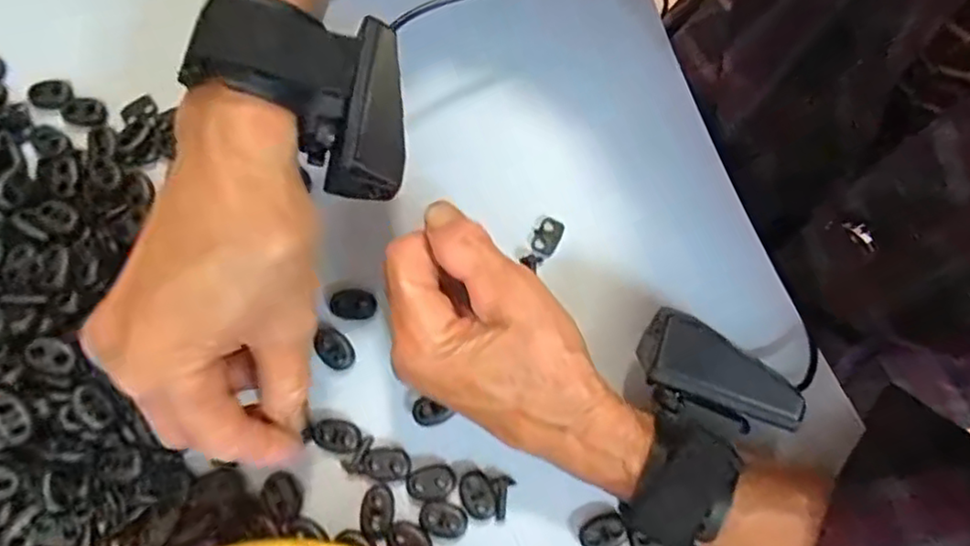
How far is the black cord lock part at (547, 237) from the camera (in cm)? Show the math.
Edge pixels: (547, 216), (547, 258)
True size ~ 2.1 cm
Size in the image = 258 - 216 = 42 px
Focal length ~ 650 px
Depth = focal length * true size / size in the image = 650 * 2.1 / 42 = 32.5 cm
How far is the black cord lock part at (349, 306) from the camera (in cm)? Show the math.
Edge pixels: (328, 304), (377, 304)
True size ~ 2.4 cm
Size in the image = 377 - 328 = 49 px
Depth = focal length * true size / size in the image = 650 * 2.4 / 49 = 31.8 cm
